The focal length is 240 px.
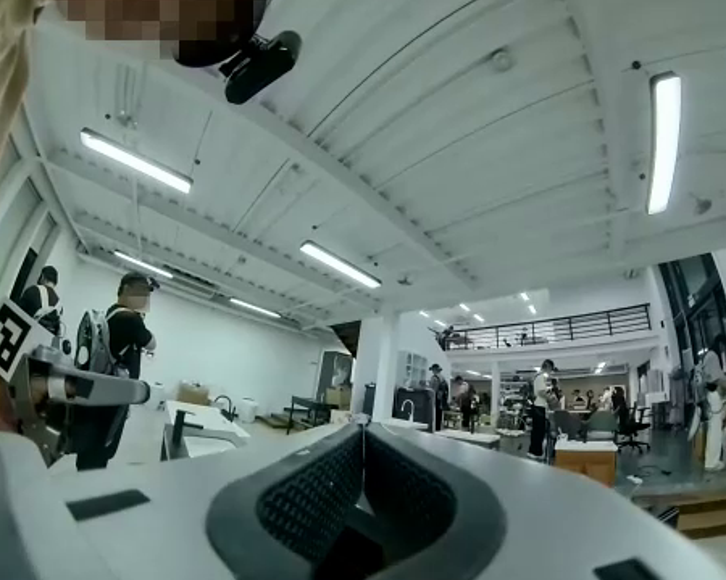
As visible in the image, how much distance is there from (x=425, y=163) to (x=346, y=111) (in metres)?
0.698

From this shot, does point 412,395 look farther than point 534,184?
Yes

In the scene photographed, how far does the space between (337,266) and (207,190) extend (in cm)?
168.4

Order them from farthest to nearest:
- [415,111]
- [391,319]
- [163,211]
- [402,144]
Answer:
[391,319], [163,211], [402,144], [415,111]

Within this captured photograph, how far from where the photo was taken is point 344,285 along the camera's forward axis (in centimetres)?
408.4

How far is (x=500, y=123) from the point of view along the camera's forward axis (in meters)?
1.292

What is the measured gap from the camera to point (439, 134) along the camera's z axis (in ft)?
4.866

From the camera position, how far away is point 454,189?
191.5cm

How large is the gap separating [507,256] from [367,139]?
6.854 feet

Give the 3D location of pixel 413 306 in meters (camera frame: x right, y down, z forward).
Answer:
(0.858, 0.283, 4.032)

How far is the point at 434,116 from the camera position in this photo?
137.1 cm

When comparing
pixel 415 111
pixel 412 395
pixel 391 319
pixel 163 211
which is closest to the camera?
pixel 415 111

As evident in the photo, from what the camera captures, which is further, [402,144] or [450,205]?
[450,205]

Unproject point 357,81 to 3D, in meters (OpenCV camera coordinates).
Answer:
(-0.044, -1.272, 1.228)

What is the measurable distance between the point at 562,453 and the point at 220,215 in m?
4.492

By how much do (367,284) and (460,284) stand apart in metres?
1.352

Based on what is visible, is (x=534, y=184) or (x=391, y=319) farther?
(x=391, y=319)

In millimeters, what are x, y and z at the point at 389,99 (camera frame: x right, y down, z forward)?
(158, -1208, 1312)

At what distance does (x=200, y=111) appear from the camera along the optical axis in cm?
143.2

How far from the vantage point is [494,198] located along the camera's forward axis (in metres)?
1.909

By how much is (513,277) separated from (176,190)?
14.242 feet

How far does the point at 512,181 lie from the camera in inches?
66.73

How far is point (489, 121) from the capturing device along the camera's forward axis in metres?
1.307
